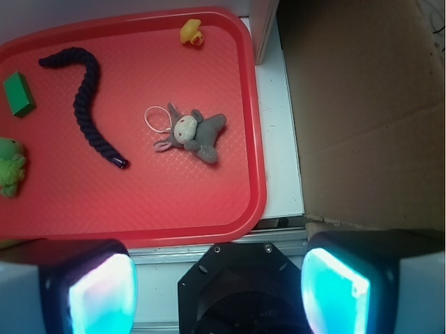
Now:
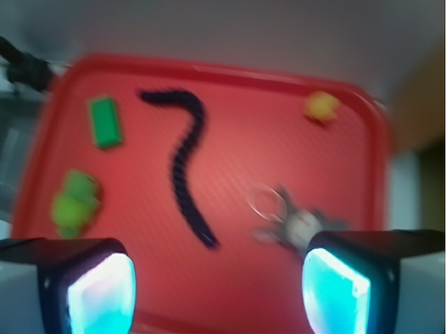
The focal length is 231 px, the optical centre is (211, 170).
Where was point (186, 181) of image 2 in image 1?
[92, 121]
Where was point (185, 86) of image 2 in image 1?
[77, 45]
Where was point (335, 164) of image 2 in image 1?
[212, 76]
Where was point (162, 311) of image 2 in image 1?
[96, 229]
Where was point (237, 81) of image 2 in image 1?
[119, 29]
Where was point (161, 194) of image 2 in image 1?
[74, 138]
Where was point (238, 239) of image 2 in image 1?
[144, 156]
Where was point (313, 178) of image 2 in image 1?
[196, 92]
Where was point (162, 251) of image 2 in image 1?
[85, 182]
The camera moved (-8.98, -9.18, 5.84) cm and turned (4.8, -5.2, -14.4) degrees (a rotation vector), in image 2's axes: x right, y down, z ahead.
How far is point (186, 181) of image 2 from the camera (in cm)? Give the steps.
Same point in image 1: (92, 121)
Lens distortion: small
Without the rotation = (92, 121) rotated by (-4.8, 5.2, 14.4) degrees = (132, 118)
Shift in y = 118 - 181 = -63 px
Pixels from centre = 118 - 170 = -52 px
Depth = (focal length * move down - pixels from centre * move ahead) / shift = (231 * (-9.18) - (-52) * 5.84) / (-63) = (-2120.58 - (-303.68)) / (-63) = -1816.9 / (-63) = 28.8 cm
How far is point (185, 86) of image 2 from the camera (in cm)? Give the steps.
Same point in image 1: (77, 45)
Lens distortion: too large to triangulate
Depth by eye ≈ 31.1 cm
